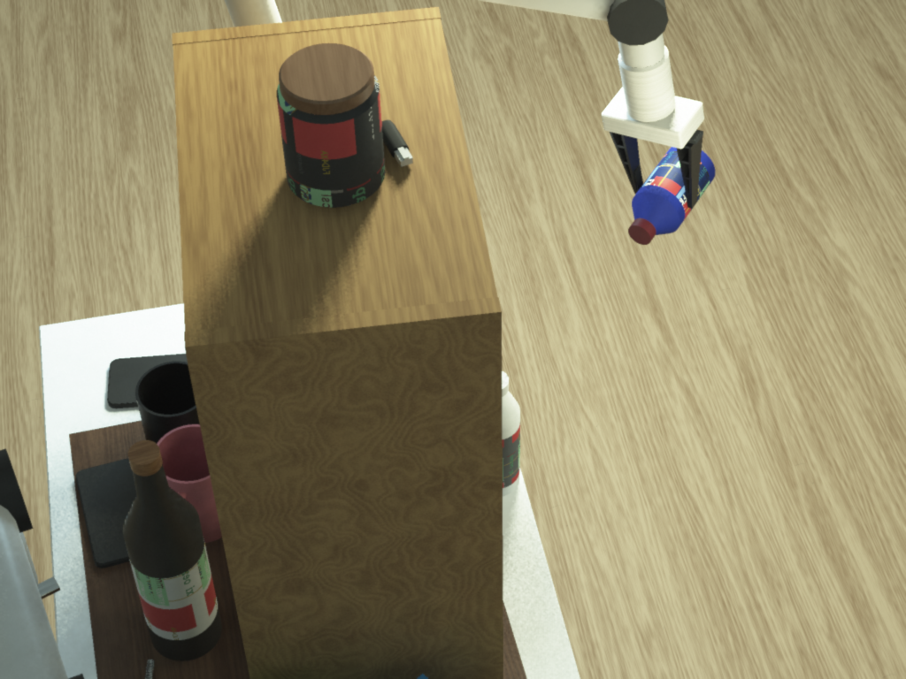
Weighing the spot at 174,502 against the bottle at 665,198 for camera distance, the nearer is the spot at 174,502.
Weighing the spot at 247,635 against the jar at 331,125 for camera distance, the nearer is the jar at 331,125.
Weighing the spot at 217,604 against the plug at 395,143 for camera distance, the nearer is the plug at 395,143.
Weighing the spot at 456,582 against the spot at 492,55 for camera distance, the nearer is the spot at 456,582.
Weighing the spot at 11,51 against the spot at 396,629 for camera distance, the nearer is the spot at 396,629.
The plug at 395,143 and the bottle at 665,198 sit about 1.9 feet from each other.
